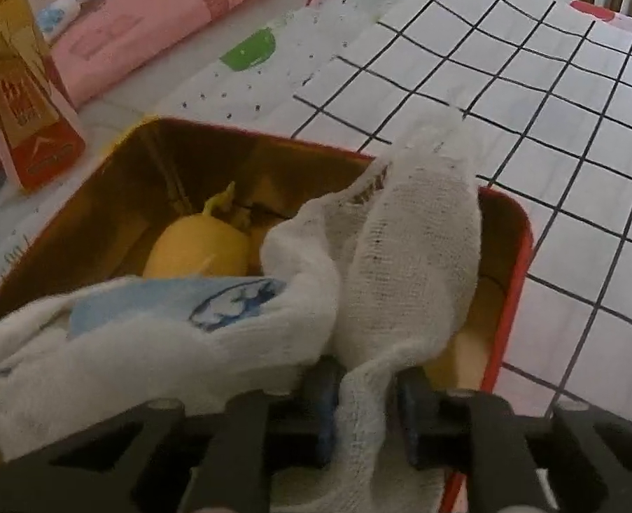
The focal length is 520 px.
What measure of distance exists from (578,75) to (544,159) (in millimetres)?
98

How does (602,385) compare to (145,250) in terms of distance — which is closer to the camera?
(602,385)

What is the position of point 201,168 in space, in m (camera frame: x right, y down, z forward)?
(-0.055, -0.042, 0.246)

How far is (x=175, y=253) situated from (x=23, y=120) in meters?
0.175

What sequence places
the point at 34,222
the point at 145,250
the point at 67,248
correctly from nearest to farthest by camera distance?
the point at 67,248, the point at 145,250, the point at 34,222

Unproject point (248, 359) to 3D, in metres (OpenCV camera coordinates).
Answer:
(-0.015, 0.022, 0.111)

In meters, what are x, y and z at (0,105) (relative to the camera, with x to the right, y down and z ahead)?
(-0.197, -0.090, 0.269)

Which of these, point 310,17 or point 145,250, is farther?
point 310,17

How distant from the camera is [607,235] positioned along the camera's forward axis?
0.765ft

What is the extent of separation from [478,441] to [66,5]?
0.595 m

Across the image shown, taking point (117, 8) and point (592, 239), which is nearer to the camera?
point (592, 239)

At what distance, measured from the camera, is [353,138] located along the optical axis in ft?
0.987

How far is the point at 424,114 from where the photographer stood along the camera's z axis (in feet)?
1.001

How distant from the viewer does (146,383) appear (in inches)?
4.20

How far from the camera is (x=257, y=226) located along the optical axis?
25.3 centimetres

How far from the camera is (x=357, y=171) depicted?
20.7cm

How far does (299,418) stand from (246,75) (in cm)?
31.5

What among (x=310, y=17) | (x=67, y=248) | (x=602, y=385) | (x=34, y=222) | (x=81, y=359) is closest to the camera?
(x=81, y=359)

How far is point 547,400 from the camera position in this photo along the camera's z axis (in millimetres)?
190

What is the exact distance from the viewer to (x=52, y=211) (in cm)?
29.7

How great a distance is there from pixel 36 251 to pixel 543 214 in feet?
0.785

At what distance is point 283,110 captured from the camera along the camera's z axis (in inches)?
12.35

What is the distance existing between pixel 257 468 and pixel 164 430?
2.0 cm
